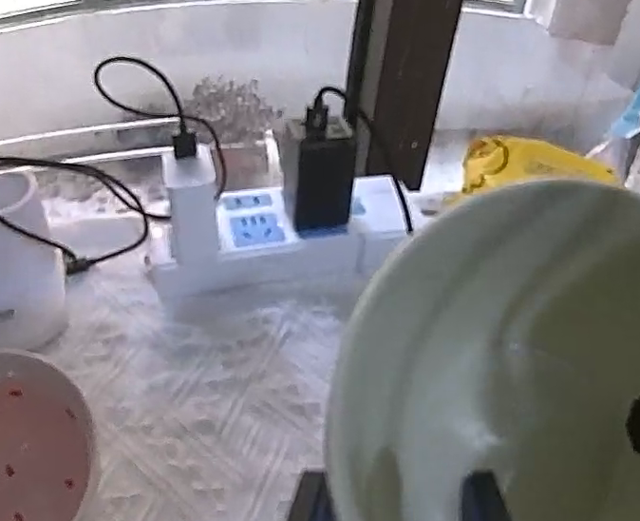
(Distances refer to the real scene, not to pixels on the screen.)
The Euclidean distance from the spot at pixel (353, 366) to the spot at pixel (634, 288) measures 8.1cm.
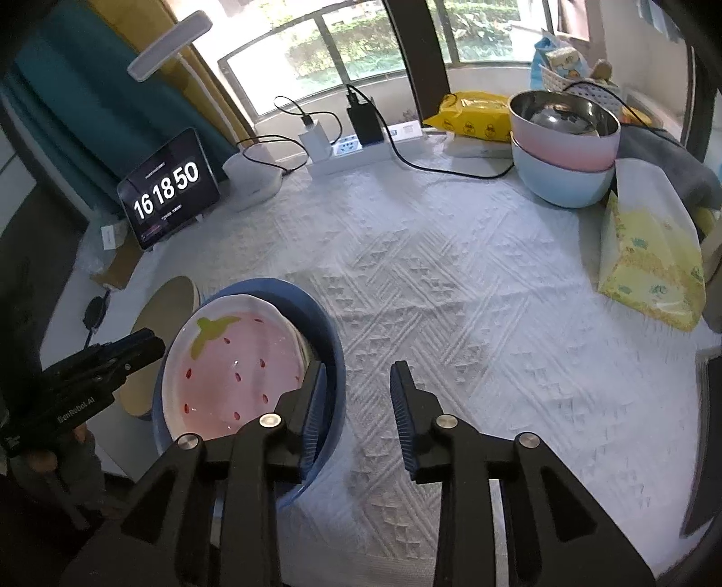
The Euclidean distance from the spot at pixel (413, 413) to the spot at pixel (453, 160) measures 34.3cm.
